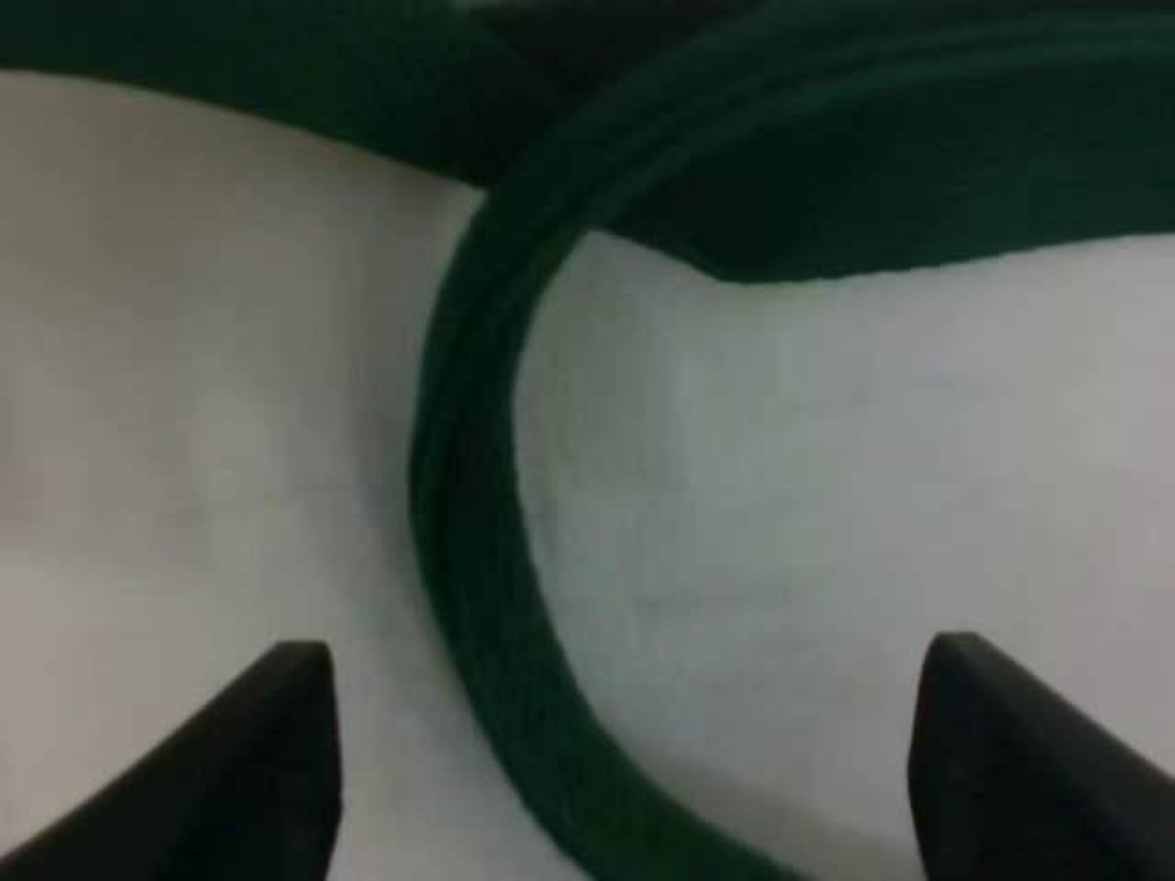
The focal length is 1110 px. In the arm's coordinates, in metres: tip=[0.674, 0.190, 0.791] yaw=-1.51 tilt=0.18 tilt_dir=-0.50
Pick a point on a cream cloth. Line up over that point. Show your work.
Cream cloth: at (788, 494)
Spot straight below the gripper: (589, 568)
Offset right in the picture ~ 0.030 m
Offset up in the picture ~ 0.011 m
Picture right, in the arm's axes = (cos(yaw), sin(yaw)) = (cos(-1.51), sin(-1.51)) = (0.061, -0.998)
Picture up, in the arm's axes = (-sin(yaw), cos(yaw)) = (0.998, 0.061)
Move = offset right * picture right + offset up * picture up = 0.030 * (0.061, -0.998) + 0.011 * (0.998, 0.061) = (0.013, -0.029) m
New position = tip + move = (0.674, 0.190) + (0.013, -0.029) = (0.687, 0.161) m
Distance to move = sqrt(0.013**2 + (-0.029)**2) = 0.032 m
Lined up before moving (within 0.02 m)? 0.032 >= 0.02, so no
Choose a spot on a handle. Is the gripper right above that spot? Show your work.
Handle: at (467, 531)
Spot straight below the gripper: (589, 568)
Offset right in the picture ~ -0.019 m
Offset up in the picture ~ 0.007 m
Picture right, in the arm's axes = (cos(yaw), sin(yaw)) = (cos(-1.51), sin(-1.51)) = (0.061, -0.998)
Picture up, in the arm's axes = (-sin(yaw), cos(yaw)) = (0.998, 0.061)
Move = offset right * picture right + offset up * picture up = -0.019 * (0.061, -0.998) + 0.007 * (0.998, 0.061) = (0.006, 0.019) m
New position = tip + move = (0.674, 0.190) + (0.006, 0.019) = (0.680, 0.209) m
Distance to move = sqrt(0.006**2 + 0.019**2) = 0.01992 m
Lined up (within 0.02 m)? 0.01992 < 0.02, so yes
